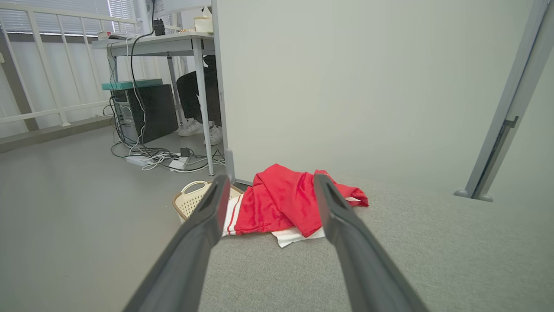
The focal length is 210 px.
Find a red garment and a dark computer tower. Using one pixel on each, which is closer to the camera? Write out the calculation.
Red garment: at (278, 207), depth ≈ 35.5 cm
Dark computer tower: at (156, 96), depth ≈ 176.9 cm
Depths: 35.5 < 176.9
Closer to the camera: red garment
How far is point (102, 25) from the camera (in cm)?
208.2
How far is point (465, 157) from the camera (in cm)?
68.0
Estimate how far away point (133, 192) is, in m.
1.20
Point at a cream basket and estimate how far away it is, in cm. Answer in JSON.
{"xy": [187, 199], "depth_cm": 84.1}
